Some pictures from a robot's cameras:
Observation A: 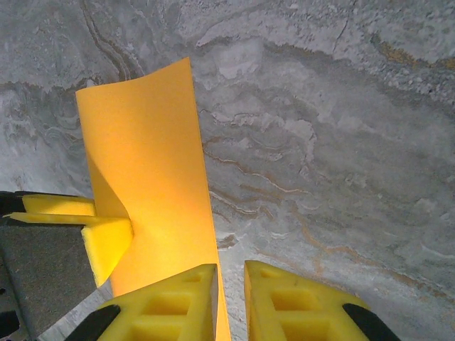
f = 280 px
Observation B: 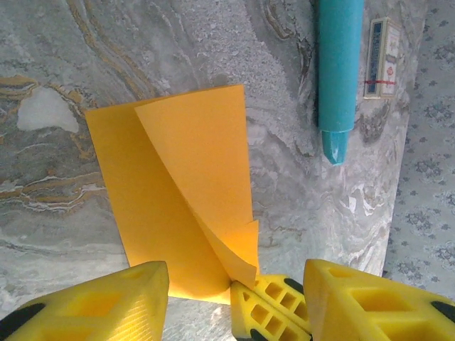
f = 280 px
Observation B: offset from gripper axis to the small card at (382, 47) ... Right by 17.2 cm / up by 6.2 cm.
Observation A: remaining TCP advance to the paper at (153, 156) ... 8.6 cm.
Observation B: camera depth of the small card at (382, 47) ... 32.3 cm.
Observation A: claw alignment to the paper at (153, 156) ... Left by 4.6 cm / up by 0.9 cm.
